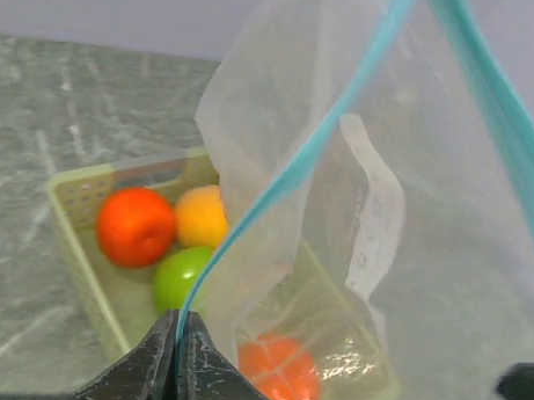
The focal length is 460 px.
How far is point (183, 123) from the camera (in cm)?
59.9
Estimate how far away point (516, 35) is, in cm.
69.1
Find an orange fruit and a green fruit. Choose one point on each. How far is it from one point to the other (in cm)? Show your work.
Orange fruit: at (134, 224), depth ≈ 40.6 cm
Green fruit: at (177, 270), depth ≈ 39.6 cm
Difference across the image ≈ 5.7 cm
Depth difference = 40.6 − 39.6 = 1.0 cm
Total distance = √(difference across the image² + depth difference²) = √(5.7² + 1.0²) = 5.8 cm
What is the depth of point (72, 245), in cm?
36.0
